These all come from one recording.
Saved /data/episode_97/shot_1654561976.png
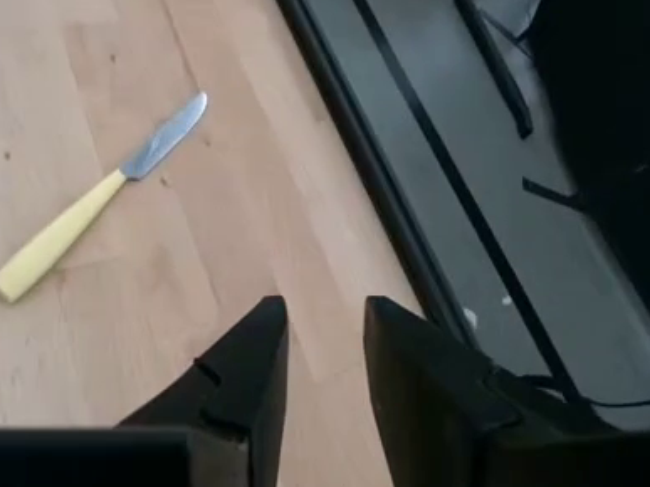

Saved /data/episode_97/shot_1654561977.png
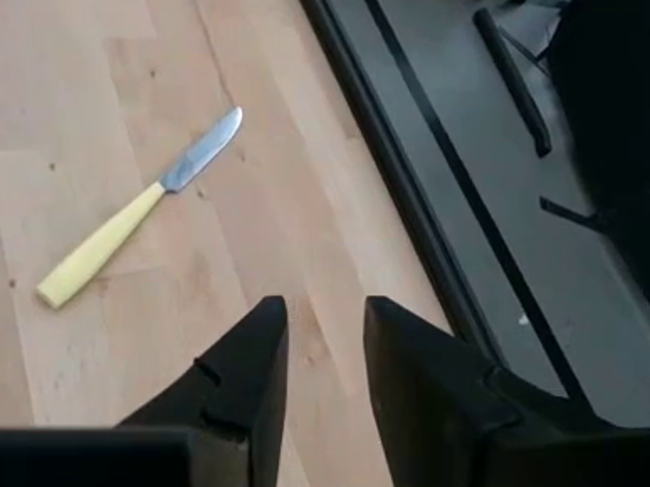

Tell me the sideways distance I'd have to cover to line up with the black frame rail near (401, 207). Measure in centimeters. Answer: 10.0 to the right
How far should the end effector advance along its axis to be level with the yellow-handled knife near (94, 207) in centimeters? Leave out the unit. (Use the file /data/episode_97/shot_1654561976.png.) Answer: 23.4
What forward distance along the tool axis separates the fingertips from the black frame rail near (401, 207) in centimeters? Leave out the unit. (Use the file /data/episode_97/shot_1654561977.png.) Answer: 33.8
